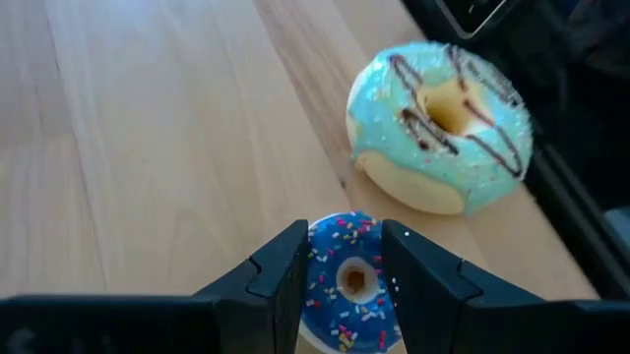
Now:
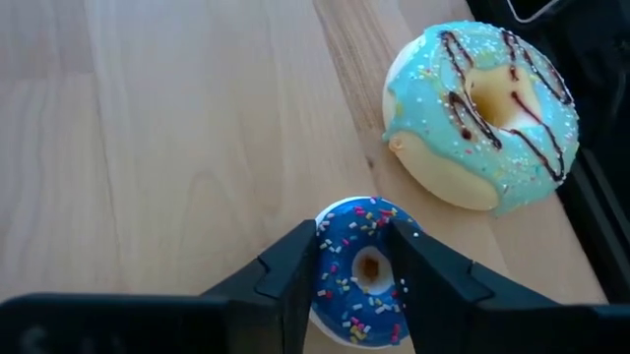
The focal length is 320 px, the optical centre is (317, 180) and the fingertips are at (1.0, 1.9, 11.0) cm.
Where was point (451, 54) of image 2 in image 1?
[400, 75]
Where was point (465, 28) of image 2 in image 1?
[410, 50]
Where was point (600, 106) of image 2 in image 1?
[551, 102]
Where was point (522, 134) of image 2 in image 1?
[476, 138]
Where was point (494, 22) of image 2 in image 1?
[443, 38]
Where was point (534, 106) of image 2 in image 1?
[485, 111]
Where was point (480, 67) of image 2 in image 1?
[430, 82]
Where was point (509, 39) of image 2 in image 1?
[453, 54]
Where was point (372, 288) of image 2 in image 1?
[357, 298]
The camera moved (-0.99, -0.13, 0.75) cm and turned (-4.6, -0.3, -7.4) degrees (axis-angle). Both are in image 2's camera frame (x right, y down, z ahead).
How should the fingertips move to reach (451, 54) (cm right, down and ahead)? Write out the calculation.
Same point in image 1: (400, 75)
Lens distortion: small
Without the rotation = (400, 75) rotated by (4.6, 0.3, 7.4) degrees = (419, 58)
Parallax in x = 419 - 451 = -32 px
Pixels from centre = 419 - 317 = 102 px
Depth = (focal length * move right - pixels from centre * move ahead) / parallax = (320 * (-0.99) - 102 * 0.75) / (-32) = (-316.8 - 76.5) / (-32) = -393.3 / (-32) = 12.3 cm
Right of the camera = (x - centre x) * depth / focal length = (451 - 317) * 12.3 / 320 = 5.2 cm
Down from the camera = (y - centre y) * depth / focal length = (54 - 180) * 12.3 / 320 = -4.8 cm
From the fingertips = (right, down, depth) - fingertips = (5.2, -4.8, 12.3) - (1.0, 1.9, 11.0) = (4.2, -6.7, 1.3) cm
Would closing now pinch that exact spot? no
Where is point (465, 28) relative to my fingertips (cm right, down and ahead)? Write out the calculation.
Same point in image 1: (410, 50)
Lens distortion: small
Without the rotation = (410, 50) rotated by (4.6, 0.3, 7.4) degrees = (433, 33)
Parallax in x = 433 - 465 = -32 px
Pixels from centre = 433 - 317 = 116 px
Depth = (focal length * move right - pixels from centre * move ahead) / parallax = (320 * (-0.99) - 116 * 0.75) / (-32) = (-316.8 - 87) / (-32) = -403.8 / (-32) = 12.6 cm
Right of the camera = (x - centre x) * depth / focal length = (465 - 317) * 12.6 / 320 = 5.8 cm
Down from the camera = (y - centre y) * depth / focal length = (28 - 180) * 12.6 / 320 = -6.0 cm
From the fingertips = (right, down, depth) - fingertips = (5.8, -6.0, 12.6) - (1.0, 1.9, 11.0) = (4.8, -7.9, 1.6) cm
Would closing now pinch that exact spot? no
